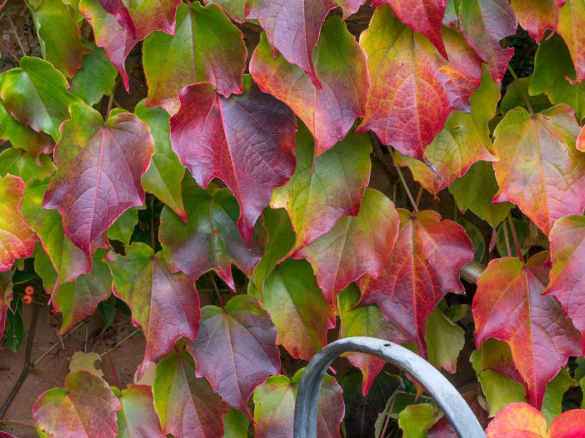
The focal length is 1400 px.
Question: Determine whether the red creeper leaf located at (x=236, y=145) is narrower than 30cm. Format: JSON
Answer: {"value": true}

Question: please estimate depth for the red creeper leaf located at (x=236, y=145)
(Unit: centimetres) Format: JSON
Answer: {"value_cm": 119.0}

